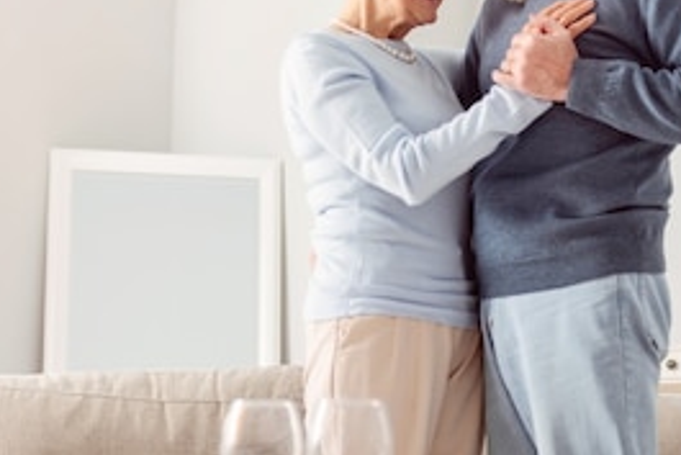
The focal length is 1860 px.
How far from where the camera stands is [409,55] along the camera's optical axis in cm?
262

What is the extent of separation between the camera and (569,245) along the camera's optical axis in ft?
7.66

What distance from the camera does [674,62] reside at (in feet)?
7.84

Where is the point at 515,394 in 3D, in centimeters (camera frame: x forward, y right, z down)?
(237, 22, 21)

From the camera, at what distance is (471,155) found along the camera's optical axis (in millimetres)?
2321

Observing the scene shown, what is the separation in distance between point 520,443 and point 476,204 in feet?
1.07

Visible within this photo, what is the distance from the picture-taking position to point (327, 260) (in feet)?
8.11

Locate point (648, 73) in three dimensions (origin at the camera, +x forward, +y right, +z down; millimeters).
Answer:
(2334, 388, -194)

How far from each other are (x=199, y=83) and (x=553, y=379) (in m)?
4.15

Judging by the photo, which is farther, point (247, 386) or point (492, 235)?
point (247, 386)

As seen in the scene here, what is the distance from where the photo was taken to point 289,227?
6078mm

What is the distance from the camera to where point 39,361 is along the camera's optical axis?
5.89 m

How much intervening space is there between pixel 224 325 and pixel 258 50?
3.02 ft

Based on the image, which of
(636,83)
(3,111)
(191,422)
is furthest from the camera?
(3,111)

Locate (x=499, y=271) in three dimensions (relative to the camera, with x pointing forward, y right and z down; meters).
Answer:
(2.40, 0.21, 0.06)

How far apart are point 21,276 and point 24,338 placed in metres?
0.19

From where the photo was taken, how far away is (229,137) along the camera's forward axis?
6.19 meters

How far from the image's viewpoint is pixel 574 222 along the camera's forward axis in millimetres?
2341

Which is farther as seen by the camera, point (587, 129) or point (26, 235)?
point (26, 235)

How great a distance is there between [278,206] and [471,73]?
339 centimetres

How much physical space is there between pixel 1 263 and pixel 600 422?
3.78 meters

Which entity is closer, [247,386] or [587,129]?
[587,129]

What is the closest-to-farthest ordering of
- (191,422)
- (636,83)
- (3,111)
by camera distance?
(636,83) < (191,422) < (3,111)
